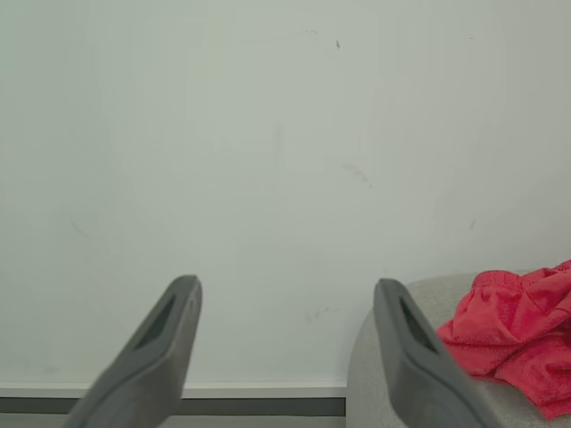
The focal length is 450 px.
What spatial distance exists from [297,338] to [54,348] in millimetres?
436

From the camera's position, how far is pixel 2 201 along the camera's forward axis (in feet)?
2.22

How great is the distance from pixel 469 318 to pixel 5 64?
2.160ft

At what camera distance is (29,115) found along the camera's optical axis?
2.075ft

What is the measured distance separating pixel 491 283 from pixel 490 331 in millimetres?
59

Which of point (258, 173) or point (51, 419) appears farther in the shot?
point (51, 419)

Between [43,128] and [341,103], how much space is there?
1.375 ft

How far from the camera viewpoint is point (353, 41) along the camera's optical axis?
0.56m

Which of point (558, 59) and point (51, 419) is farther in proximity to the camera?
point (51, 419)

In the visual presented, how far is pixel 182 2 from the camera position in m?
0.57

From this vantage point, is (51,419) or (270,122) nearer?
(270,122)

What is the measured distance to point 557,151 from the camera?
57.7 centimetres

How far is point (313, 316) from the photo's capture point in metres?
0.69

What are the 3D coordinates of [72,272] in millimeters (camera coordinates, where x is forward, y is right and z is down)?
(704, -347, 95)

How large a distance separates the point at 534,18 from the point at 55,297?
2.620ft

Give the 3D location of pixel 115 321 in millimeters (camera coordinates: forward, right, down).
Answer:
(728, -291, 183)

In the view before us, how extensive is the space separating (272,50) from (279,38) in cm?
1.6

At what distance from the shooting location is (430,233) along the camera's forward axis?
24.83 inches

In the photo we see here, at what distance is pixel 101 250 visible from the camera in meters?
0.69

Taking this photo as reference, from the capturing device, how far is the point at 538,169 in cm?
58.7

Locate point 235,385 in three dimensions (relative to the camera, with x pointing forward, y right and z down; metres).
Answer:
(0.747, -0.092, 0.303)

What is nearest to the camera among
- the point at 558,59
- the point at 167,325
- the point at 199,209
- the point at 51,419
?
the point at 167,325

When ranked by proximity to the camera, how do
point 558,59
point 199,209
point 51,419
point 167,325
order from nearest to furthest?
point 167,325 < point 558,59 < point 199,209 < point 51,419
